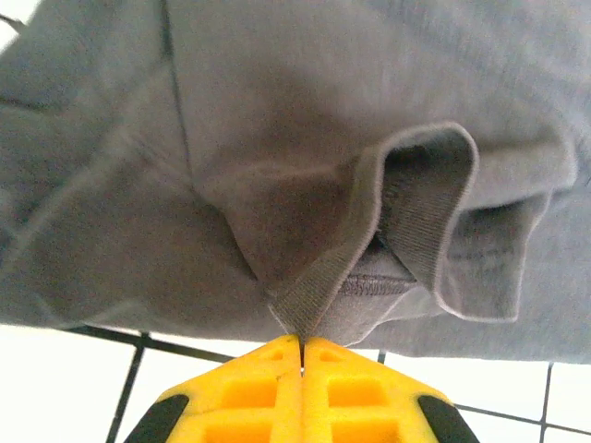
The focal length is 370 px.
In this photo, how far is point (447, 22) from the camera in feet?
0.629

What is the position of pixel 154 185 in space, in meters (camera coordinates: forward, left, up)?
(0.138, 0.053, 0.015)

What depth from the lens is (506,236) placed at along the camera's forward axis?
0.548ft

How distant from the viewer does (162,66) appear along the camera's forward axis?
0.145 meters

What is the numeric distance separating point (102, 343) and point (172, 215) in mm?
51

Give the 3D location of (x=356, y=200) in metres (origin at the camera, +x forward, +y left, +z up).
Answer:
(0.133, -0.023, 0.008)

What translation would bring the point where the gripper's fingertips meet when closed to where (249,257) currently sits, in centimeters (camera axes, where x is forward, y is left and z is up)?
(4.7, 1.8, 2.1)

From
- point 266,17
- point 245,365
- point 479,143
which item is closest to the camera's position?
point 245,365

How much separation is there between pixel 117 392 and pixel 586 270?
0.240 m

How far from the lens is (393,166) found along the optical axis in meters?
0.140

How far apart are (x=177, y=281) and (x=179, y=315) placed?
0.49 inches

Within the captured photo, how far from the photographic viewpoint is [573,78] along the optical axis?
0.213 metres

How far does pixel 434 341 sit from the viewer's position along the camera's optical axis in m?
0.168

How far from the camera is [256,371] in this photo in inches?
2.85

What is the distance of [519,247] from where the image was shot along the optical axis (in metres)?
0.166

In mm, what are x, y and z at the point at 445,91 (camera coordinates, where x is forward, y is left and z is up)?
(186, -78, 68)

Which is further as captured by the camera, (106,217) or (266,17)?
(266,17)

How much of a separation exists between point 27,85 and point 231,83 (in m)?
0.074

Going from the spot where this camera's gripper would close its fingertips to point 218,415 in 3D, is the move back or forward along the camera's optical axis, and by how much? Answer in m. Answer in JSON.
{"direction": "back", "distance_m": 0.035}

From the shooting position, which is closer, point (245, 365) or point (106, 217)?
point (245, 365)

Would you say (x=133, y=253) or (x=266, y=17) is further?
(x=266, y=17)

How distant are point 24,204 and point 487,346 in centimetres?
20.5

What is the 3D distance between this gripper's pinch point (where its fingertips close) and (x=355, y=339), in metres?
0.049

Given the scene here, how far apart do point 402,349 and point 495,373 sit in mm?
56

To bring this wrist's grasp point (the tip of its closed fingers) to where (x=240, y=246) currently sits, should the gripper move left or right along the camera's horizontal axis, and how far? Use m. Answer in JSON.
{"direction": "left", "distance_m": 0.022}

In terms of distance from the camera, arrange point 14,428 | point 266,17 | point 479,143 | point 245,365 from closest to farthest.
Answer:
point 245,365
point 14,428
point 266,17
point 479,143

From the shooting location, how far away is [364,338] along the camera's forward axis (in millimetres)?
143
